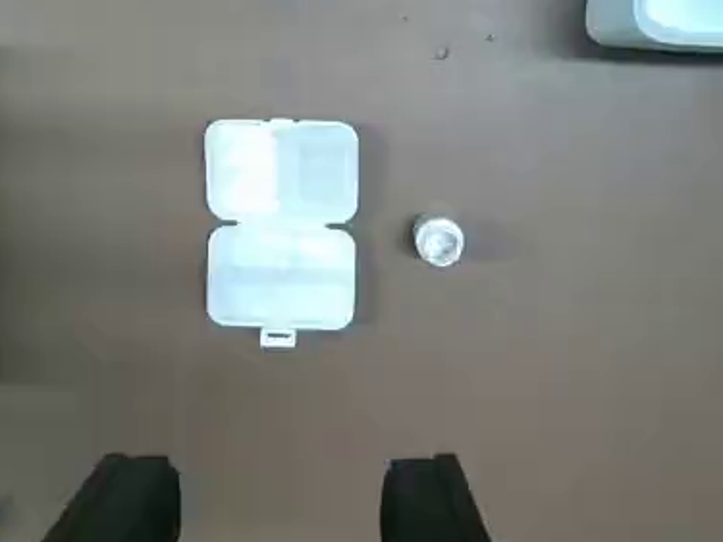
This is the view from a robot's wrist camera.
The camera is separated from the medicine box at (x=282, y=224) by 22 in.
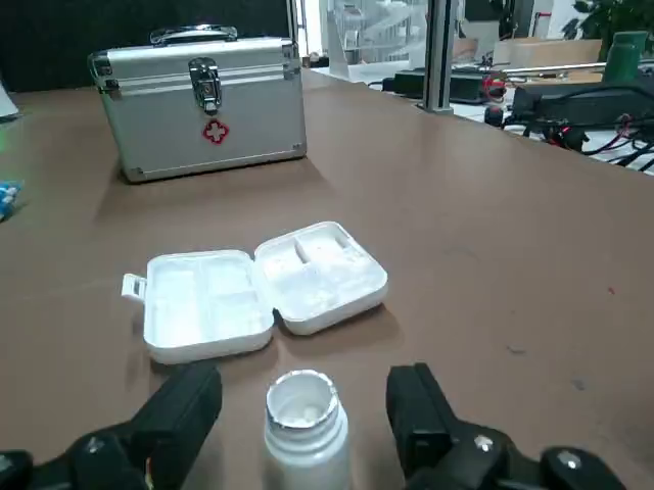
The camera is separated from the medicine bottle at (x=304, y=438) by 5 in.
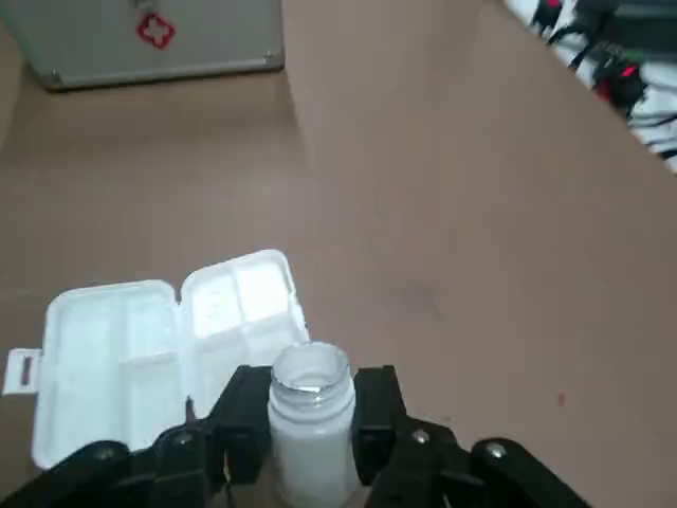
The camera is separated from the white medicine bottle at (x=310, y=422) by 5 in.
